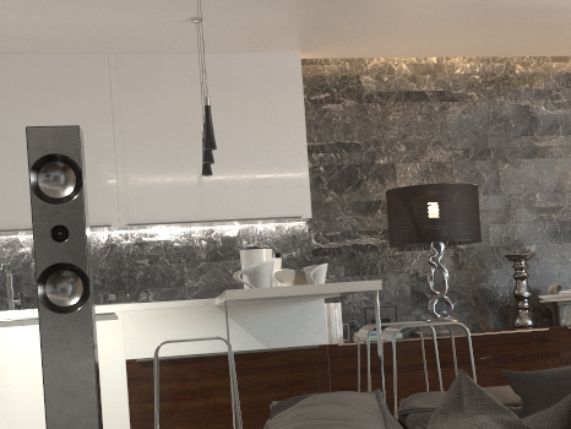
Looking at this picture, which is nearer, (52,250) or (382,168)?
(52,250)

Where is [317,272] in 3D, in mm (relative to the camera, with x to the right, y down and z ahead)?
(151, 268, 4999)

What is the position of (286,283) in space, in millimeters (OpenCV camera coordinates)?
(8, 411, 6471)

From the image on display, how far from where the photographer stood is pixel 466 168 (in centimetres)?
727

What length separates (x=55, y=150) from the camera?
2.12 meters

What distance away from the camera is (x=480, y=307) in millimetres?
7187

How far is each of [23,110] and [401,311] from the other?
2.61 metres

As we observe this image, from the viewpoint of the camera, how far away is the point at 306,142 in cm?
719

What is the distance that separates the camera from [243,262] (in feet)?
21.4

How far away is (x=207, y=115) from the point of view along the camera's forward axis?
5067 mm

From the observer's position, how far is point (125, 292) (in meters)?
6.98

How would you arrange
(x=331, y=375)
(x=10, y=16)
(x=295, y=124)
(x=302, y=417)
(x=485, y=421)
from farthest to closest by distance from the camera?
(x=295, y=124), (x=331, y=375), (x=10, y=16), (x=302, y=417), (x=485, y=421)

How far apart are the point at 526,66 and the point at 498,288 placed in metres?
1.55

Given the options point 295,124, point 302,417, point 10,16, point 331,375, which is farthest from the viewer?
point 295,124

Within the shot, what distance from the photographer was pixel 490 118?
7315 millimetres

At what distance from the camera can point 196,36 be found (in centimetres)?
642

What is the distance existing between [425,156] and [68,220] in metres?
5.33

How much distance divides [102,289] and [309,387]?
150cm

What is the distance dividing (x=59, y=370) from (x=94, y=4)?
3.93 meters

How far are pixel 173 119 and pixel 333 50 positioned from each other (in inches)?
42.3

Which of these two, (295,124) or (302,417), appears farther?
(295,124)

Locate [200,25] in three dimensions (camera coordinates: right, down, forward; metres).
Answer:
(-0.45, -1.03, 6.19)

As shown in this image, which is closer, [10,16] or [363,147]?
[10,16]
